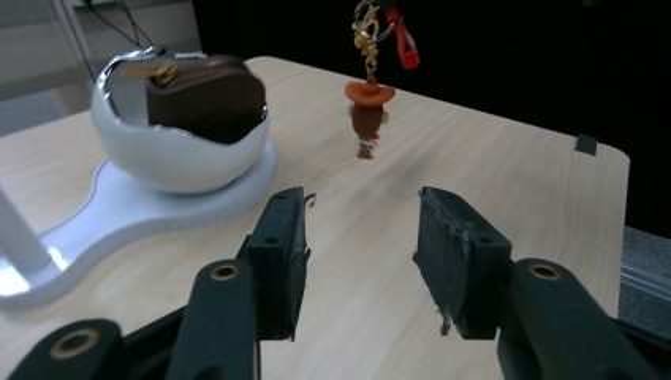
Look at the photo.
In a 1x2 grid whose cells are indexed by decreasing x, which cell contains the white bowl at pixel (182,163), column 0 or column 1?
column 1
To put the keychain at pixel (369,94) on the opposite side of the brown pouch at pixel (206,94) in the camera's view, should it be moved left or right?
left
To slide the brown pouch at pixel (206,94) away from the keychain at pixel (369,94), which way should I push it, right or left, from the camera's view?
left
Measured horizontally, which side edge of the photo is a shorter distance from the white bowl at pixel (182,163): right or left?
left
